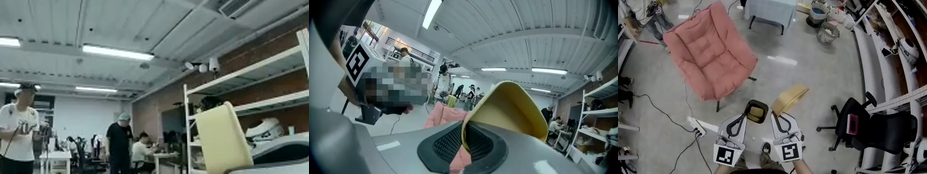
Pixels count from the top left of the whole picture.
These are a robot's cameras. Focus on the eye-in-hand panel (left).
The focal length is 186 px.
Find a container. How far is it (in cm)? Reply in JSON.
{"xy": [222, 143], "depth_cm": 19.1}
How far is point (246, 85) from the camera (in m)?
2.810
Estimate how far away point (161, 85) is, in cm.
520.6
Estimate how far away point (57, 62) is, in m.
4.343
